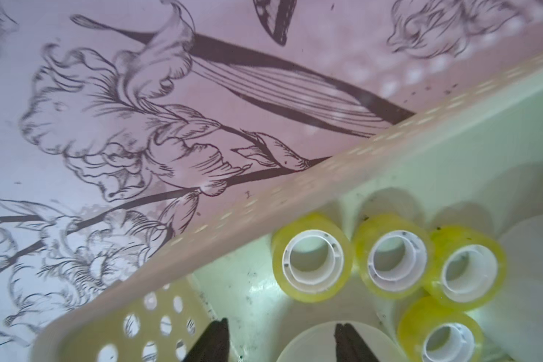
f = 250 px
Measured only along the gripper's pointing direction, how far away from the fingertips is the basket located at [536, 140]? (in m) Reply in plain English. Along the gripper's pointing direction, the basket lies ahead of the fingertips by 0.090 meters.
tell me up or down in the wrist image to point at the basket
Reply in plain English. In this camera frame, the fingers aim at the basket once they move up.
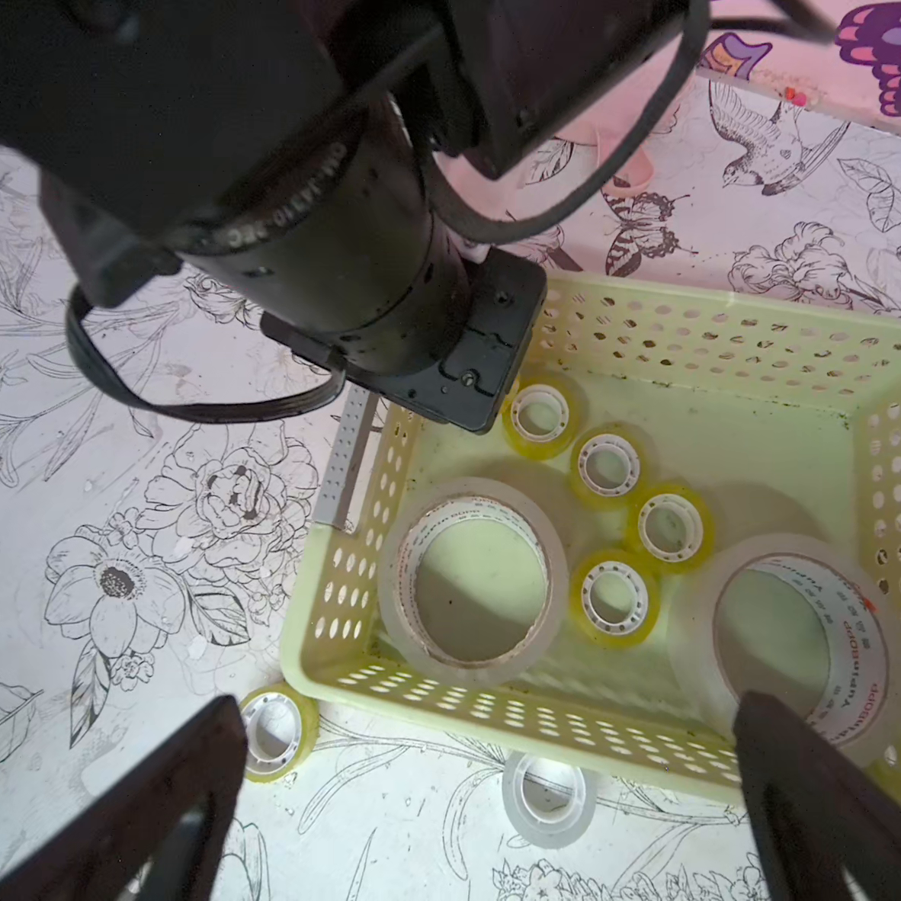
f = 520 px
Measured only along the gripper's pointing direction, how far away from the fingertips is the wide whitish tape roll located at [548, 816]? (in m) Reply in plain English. Along the gripper's pointing direction, the wide whitish tape roll located at [548, 816] lies ahead of the fingertips by 0.088 meters.
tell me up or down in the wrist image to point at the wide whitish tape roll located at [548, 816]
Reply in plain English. In this camera frame, the fingers aim at the wide whitish tape roll located at [548, 816] once they move down.
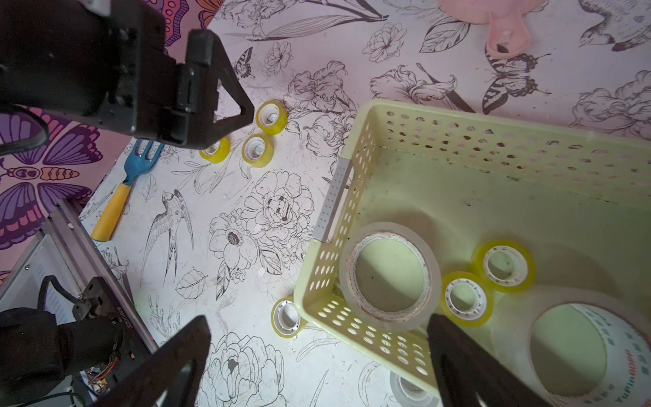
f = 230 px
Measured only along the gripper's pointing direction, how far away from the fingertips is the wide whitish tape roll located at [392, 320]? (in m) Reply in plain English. Along the gripper's pointing direction, the wide whitish tape roll located at [392, 320] lies ahead of the fingertips by 0.084 meters.
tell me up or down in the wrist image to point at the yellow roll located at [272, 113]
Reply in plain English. In this camera frame, the fingers aim at the yellow roll located at [272, 113] once they move up.
